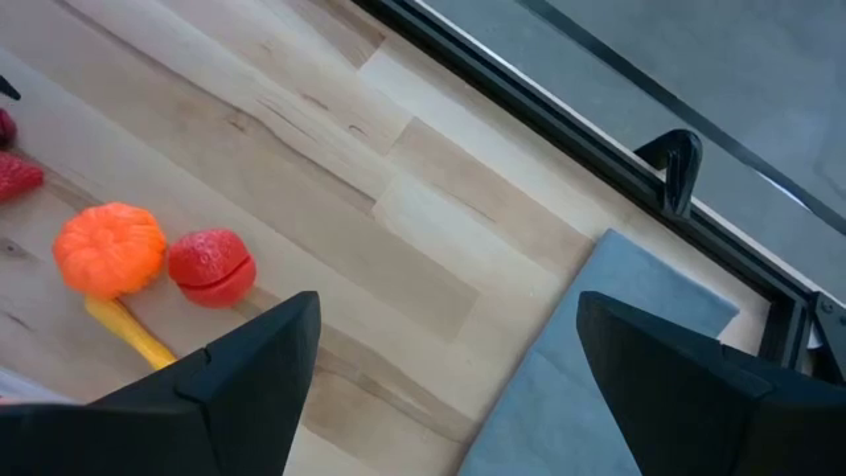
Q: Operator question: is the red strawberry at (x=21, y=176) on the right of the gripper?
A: No
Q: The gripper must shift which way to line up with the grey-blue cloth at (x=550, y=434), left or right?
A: Right
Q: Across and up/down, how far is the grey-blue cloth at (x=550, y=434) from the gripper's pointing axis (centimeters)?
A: 7.4 centimeters right / 16.7 centimeters down
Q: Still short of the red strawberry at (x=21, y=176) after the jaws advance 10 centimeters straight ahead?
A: Yes
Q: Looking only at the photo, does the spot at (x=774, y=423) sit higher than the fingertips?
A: No
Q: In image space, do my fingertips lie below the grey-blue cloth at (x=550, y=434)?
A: No
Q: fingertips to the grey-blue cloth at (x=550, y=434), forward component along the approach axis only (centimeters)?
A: 12.5 centimeters
